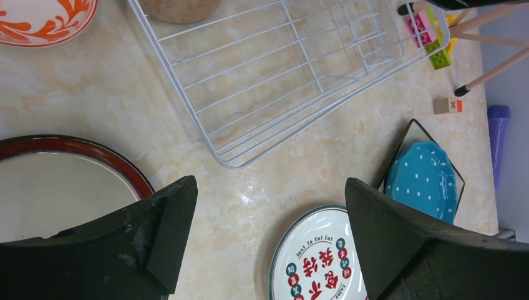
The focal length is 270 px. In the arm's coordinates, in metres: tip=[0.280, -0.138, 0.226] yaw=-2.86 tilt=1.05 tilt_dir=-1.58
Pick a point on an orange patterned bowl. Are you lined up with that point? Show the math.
Orange patterned bowl: pixel (43, 18)
Going straight down, the gripper lands at: (193, 182)
Offset right in the image ≈ -0.155 m
Offset up in the image ≈ 0.158 m
Image right, in the arm's axes = (cos(yaw), sin(yaw)) = (cos(-2.86), sin(-2.86)) = (-0.961, -0.278)
Image up, in the arm's axes = (-sin(yaw), cos(yaw)) = (0.278, -0.961)
Move = offset right × image right + offset up × image up = -0.155 × (-0.961, -0.278) + 0.158 × (0.278, -0.961) = (0.193, -0.109) m
Target = tip + move = (0.280, -0.138) + (0.193, -0.109) = (0.473, -0.247) m
Length of the move = √(0.193² + (-0.109)²) = 0.222 m
Lined up (within 0.02 m)? 0.222 ≥ 0.02, so no
